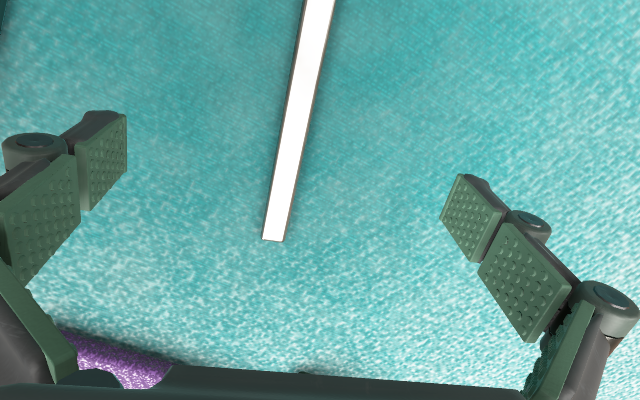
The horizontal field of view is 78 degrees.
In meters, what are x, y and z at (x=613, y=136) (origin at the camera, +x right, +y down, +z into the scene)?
(0.199, -0.043, 0.269)

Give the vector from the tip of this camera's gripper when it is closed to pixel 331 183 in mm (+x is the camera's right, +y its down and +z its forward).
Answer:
(17, 1, 100)

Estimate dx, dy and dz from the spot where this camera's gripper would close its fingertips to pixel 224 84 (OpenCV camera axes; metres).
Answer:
(-0.047, -0.056, 0.063)

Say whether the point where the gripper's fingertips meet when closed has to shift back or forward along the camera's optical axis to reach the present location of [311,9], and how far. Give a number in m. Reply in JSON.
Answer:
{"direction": "forward", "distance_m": 0.040}

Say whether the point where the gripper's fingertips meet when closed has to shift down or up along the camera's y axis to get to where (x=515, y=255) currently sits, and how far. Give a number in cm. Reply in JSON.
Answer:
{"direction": "down", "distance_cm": 3.1}

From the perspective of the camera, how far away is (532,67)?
242 millimetres

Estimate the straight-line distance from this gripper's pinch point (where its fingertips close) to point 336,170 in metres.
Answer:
0.10

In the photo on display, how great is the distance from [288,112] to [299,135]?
1.6 centimetres

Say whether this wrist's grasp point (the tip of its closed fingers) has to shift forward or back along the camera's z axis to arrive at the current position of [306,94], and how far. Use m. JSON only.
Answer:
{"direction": "forward", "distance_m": 0.062}

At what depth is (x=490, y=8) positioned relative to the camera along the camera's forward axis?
0.735ft

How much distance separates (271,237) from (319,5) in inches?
5.91

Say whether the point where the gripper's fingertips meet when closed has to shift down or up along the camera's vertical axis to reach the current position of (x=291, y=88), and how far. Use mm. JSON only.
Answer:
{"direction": "up", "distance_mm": 52}

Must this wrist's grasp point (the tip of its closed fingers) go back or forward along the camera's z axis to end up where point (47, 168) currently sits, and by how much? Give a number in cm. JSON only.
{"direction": "back", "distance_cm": 6.2}

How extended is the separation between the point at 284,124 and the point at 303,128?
12 millimetres

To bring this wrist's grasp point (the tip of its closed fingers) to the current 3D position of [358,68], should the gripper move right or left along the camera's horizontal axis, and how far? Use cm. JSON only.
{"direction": "right", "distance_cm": 3.2}

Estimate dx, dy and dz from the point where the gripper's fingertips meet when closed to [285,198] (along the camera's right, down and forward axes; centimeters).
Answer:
(-1.4, 1.1, 9.4)

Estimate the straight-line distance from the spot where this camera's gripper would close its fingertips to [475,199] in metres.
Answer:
0.07

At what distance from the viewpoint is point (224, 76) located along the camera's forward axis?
231mm

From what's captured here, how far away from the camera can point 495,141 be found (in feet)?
0.87

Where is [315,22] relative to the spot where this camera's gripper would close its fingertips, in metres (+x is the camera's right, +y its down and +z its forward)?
(0.007, -0.083, 0.043)
